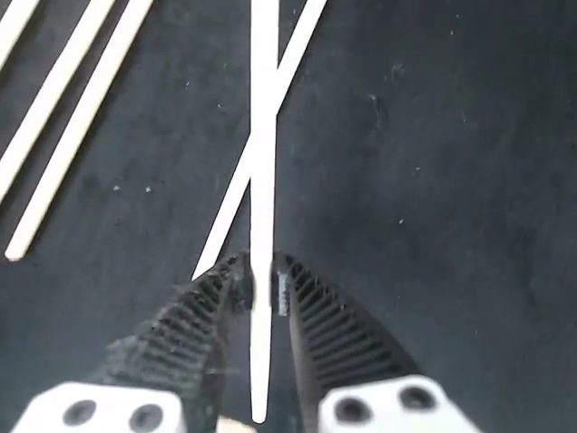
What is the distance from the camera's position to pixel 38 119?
14.4 centimetres

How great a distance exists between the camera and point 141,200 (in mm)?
156

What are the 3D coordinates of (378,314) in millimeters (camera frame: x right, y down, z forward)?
(38, 42, 177)

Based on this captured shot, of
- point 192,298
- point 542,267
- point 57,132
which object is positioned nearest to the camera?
point 192,298

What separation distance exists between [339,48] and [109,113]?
0.09 meters

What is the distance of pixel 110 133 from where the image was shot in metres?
0.15

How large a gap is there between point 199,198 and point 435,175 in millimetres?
94

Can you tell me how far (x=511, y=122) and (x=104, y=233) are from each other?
16.4 centimetres

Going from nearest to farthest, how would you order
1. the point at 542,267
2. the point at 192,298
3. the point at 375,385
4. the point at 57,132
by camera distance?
the point at 375,385 → the point at 192,298 → the point at 57,132 → the point at 542,267

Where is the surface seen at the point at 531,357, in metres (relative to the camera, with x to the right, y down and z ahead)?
(0.110, 0.064, 0.189)

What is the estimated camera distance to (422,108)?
159mm

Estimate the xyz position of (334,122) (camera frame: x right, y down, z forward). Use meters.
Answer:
(0.017, -0.036, 0.157)

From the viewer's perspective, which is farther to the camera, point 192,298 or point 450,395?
point 450,395

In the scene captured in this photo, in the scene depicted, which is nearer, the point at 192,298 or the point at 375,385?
the point at 375,385

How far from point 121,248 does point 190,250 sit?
26mm

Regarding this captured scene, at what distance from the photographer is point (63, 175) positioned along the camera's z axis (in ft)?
0.50

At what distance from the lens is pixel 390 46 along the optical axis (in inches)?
6.02

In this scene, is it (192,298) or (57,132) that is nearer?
(192,298)

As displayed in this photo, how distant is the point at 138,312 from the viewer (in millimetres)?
165

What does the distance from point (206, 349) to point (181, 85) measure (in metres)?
0.10

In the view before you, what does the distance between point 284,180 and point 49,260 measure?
0.312ft

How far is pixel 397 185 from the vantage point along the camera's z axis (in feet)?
0.54

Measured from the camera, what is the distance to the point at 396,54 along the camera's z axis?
154 mm
